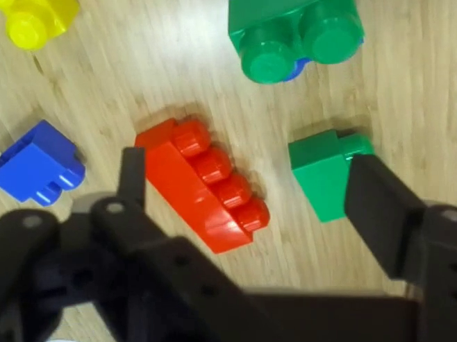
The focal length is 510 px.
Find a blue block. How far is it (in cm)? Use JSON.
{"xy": [39, 168], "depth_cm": 42.5}
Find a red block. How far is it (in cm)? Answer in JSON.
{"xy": [205, 191], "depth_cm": 41.5}
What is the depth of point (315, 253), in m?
0.490
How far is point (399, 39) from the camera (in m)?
0.348
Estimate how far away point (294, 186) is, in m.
0.443
